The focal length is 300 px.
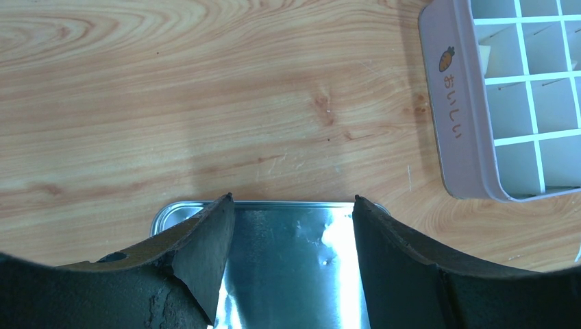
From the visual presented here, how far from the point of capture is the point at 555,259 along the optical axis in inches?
11.03

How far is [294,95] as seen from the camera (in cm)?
24.2

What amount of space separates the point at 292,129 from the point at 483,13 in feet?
0.630

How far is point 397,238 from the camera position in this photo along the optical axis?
92 millimetres

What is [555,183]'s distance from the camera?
25.1 centimetres

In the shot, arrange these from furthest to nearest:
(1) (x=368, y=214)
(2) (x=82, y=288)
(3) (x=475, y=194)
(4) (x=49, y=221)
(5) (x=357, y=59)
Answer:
1. (5) (x=357, y=59)
2. (3) (x=475, y=194)
3. (4) (x=49, y=221)
4. (1) (x=368, y=214)
5. (2) (x=82, y=288)

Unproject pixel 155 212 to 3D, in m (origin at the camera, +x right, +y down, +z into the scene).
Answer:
(-0.104, 0.033, 0.217)

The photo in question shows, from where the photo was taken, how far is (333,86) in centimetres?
24.9

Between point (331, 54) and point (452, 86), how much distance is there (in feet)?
0.335

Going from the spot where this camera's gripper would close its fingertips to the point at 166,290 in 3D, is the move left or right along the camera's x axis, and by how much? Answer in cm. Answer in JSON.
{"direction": "left", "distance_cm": 2.9}

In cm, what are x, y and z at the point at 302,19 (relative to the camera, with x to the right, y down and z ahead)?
(0.6, -12.4, 24.7)

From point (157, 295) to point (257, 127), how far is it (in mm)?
181

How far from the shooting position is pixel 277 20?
243 mm

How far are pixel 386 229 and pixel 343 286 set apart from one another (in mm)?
156

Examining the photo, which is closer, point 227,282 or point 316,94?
point 227,282

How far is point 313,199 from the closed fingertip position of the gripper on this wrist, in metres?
0.092

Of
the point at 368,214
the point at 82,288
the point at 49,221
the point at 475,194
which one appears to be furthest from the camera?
the point at 475,194

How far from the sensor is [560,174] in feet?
0.809

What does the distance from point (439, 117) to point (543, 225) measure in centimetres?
15.2

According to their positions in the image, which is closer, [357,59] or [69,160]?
[69,160]

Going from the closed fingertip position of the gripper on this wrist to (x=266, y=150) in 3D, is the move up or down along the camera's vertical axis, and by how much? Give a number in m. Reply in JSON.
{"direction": "up", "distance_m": 0.031}

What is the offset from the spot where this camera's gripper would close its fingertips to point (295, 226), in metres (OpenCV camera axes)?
(0.001, 0.029, 0.084)

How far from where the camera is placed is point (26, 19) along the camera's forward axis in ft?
0.684

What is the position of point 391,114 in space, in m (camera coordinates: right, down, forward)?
(0.083, -0.046, 0.257)

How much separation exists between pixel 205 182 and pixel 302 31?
0.482 feet

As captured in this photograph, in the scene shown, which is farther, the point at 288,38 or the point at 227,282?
the point at 288,38

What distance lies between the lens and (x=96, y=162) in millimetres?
212
